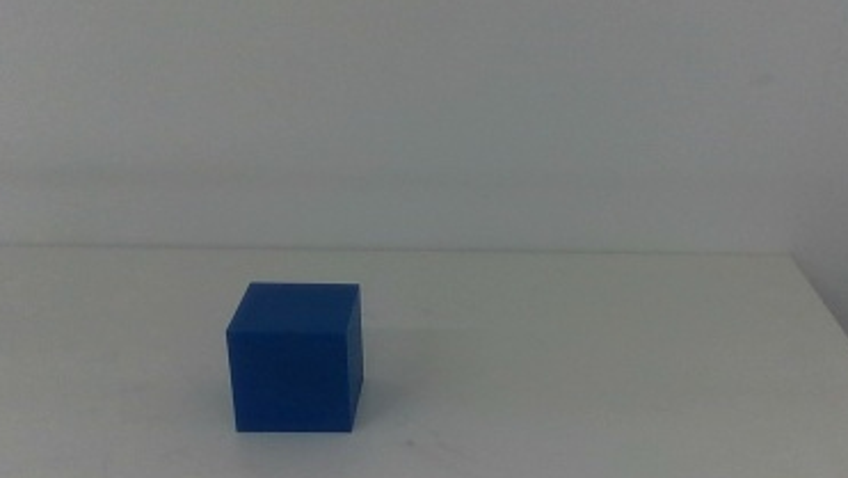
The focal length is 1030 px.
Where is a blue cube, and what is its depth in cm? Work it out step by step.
Location: (296, 351)
Endpoints: (294, 284), (294, 431)
Size in the image = 431 - 284 = 147 px
Actual size ≈ 6.7 cm
Distance = focal length · actual size / size in the image = 1030 · 6.7 / 147 = 46.9 cm
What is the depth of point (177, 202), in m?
0.652
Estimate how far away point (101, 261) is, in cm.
63.1
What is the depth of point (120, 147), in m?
0.636
